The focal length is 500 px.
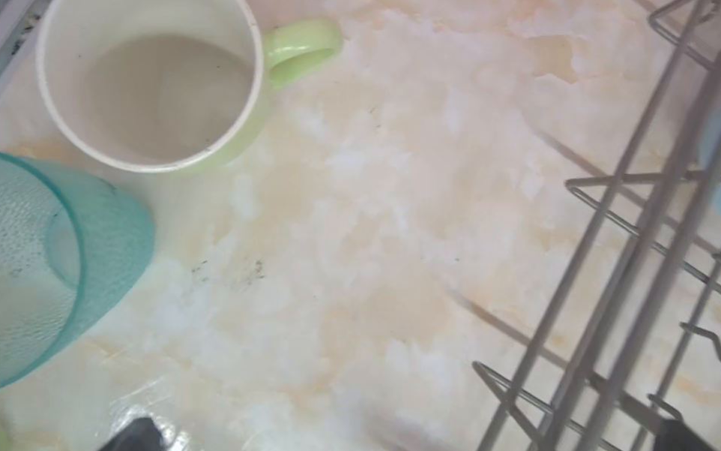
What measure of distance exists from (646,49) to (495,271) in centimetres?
17.5

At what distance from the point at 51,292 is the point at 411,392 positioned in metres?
0.202

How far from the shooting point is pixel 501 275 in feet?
1.041

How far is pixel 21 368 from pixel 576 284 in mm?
288

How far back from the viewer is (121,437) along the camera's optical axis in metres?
0.094

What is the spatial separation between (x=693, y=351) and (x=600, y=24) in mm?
214

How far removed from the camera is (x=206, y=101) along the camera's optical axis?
0.979ft

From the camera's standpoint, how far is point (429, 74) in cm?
30.6

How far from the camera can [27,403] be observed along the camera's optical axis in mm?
303

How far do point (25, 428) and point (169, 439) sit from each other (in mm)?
75

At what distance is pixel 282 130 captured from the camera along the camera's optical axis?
303 millimetres

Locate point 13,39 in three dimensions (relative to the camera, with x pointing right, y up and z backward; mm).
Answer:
(-209, 107, -312)

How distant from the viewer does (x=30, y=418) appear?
304mm

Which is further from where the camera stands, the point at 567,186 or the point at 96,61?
the point at 567,186

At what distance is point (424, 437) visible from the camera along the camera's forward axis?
320 millimetres

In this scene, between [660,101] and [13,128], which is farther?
[660,101]

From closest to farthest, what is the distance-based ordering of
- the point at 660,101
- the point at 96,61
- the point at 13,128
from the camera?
the point at 96,61 → the point at 13,128 → the point at 660,101

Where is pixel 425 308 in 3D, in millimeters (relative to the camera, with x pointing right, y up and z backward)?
(41, -46, -315)

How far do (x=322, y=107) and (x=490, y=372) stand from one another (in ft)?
0.607

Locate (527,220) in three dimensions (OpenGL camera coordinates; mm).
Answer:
(108, 4, -316)

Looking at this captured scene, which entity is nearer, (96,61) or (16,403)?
(96,61)

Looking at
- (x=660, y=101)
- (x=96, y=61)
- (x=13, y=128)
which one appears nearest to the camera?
(x=96, y=61)

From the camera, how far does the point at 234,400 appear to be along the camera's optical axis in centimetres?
31.1
